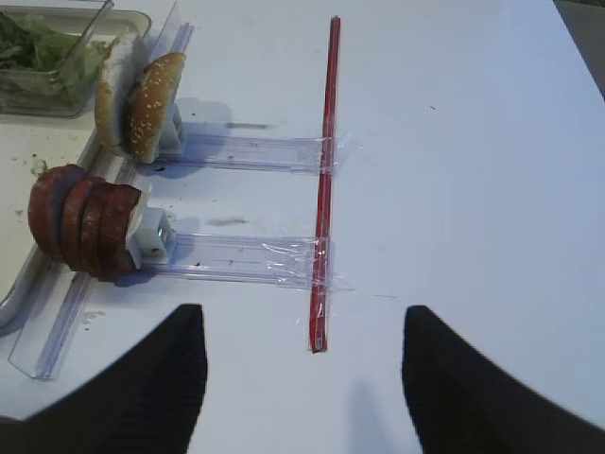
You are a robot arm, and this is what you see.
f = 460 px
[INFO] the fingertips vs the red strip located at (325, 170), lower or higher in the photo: lower
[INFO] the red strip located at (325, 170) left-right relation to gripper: right
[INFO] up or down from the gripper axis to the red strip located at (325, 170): down
